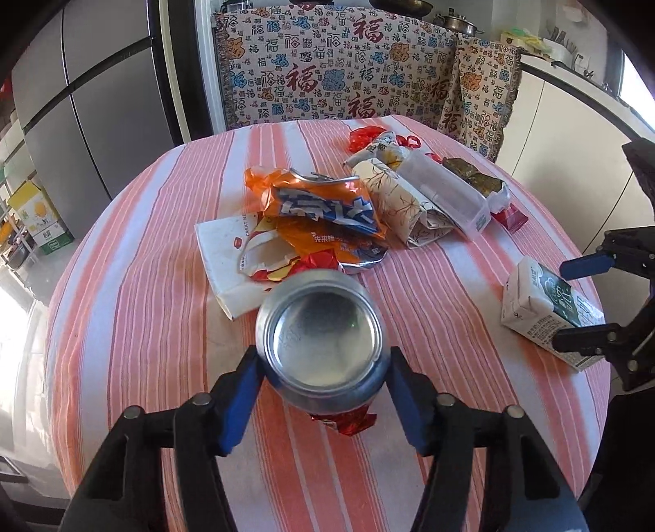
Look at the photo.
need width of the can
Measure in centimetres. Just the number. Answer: 5.4
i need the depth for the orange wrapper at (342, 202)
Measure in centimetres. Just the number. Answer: 15.7
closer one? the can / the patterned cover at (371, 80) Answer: can
